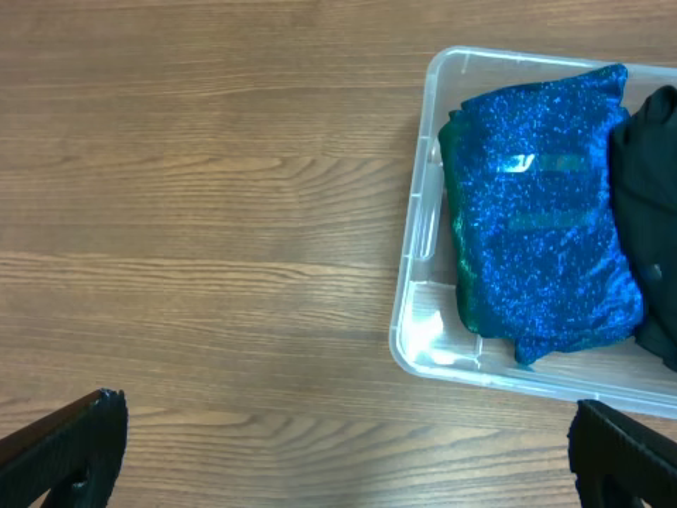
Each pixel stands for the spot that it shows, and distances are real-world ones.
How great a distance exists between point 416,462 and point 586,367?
0.637 ft

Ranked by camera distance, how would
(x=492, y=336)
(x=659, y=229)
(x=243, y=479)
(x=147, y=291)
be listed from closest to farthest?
1. (x=659, y=229)
2. (x=492, y=336)
3. (x=243, y=479)
4. (x=147, y=291)

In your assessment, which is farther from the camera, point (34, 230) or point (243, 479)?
point (34, 230)

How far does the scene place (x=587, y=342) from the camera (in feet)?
1.236

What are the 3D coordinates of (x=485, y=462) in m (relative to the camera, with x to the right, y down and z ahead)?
(0.146, 0.206, 0.447)

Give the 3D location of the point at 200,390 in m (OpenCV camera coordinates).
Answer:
(-0.147, 0.146, 0.492)

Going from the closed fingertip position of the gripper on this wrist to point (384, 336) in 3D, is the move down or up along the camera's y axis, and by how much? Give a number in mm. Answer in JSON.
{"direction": "down", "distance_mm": 53}

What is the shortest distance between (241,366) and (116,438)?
0.410m

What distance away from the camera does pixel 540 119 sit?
371 mm

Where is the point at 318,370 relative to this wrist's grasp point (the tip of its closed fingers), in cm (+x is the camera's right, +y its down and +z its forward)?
(-2.2, 8.8, 38.7)

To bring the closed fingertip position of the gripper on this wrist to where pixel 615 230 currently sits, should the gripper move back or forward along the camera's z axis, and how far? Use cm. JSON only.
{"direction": "forward", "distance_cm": 26.3}

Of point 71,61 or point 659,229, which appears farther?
point 71,61

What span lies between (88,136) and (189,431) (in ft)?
1.234

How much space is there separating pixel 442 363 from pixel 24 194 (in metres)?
0.534

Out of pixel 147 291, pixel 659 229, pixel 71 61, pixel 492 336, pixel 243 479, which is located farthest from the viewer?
pixel 71 61

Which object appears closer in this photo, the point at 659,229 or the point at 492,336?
the point at 659,229

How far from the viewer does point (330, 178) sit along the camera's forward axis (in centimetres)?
52.3

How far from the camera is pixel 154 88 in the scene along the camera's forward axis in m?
0.573

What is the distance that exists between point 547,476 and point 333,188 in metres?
0.368

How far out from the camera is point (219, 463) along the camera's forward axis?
475 mm

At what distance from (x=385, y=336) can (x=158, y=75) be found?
42.5cm

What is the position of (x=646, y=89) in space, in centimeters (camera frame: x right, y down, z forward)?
(26.9, -14.3, 39.0)

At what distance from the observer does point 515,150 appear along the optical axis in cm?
37.4

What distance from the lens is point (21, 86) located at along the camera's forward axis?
1.955 feet

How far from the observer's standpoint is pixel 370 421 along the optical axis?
467 mm

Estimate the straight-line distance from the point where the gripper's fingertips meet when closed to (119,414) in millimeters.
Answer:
47

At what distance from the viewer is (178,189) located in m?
0.542
